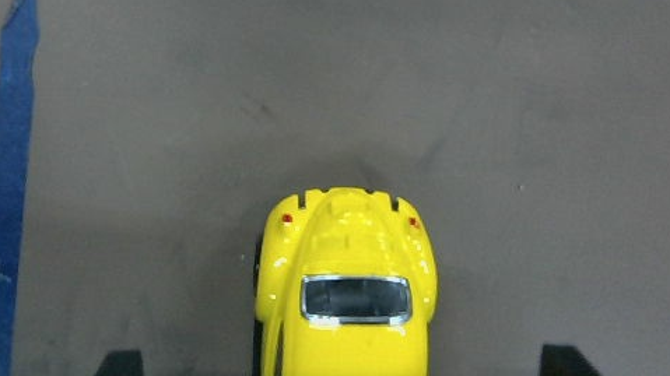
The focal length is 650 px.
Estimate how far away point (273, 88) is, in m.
0.178
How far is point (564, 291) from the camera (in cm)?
19.0
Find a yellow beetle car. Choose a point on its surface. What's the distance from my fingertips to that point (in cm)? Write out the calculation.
Where the fingertips would meet: at (338, 368), depth: about 16.0 cm
Yellow beetle car: at (347, 287), depth: about 15.2 cm
Ahead = object depth - fingertip depth = 15.2 - 16.0 = -0.8 cm
Right of the fingertips: about 0.2 cm
Down from the fingertips: about -2.2 cm
Total distance = sqrt(ahead^2 + right^2 + down^2) = sqrt((-0.8)^2 + 0.2^2 + (-2.2)^2) = 2.3 cm
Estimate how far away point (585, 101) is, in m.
0.183
